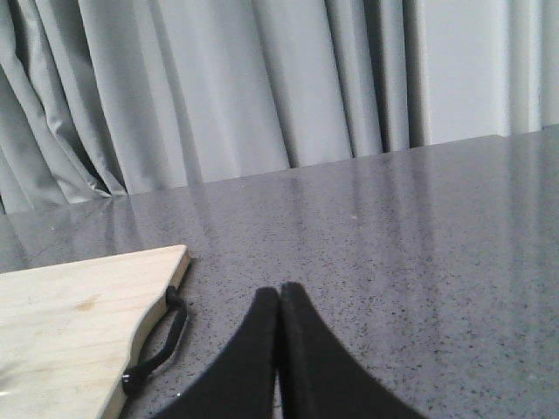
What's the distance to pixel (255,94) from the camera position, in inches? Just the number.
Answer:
28.0
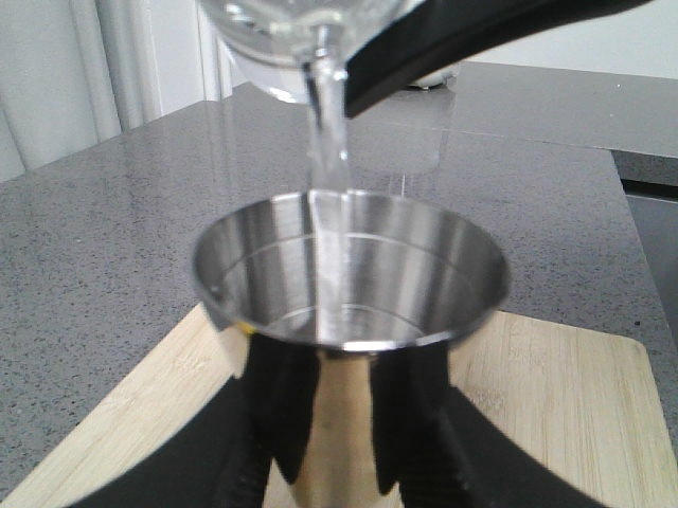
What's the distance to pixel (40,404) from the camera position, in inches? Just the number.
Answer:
11.5
